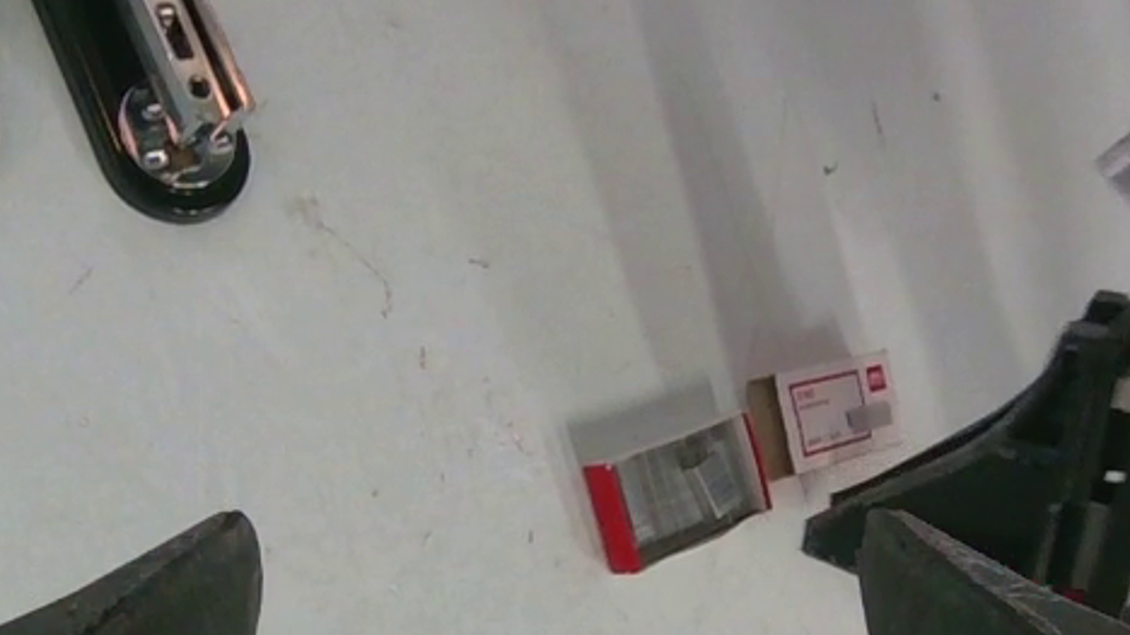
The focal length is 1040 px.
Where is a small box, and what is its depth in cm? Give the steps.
Position in the image: (822, 406)
Edge pixels: (814, 368), (837, 462)
Size in the image = √((837 - 814)² + (462 - 368)²) = 97 px
Real size ≈ 3.6 cm
Distance = focal length · real size / size in the image = 1040 · 3.6 / 97 = 38.6 cm
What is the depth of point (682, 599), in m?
0.347
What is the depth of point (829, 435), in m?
0.382
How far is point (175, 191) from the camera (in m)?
0.259
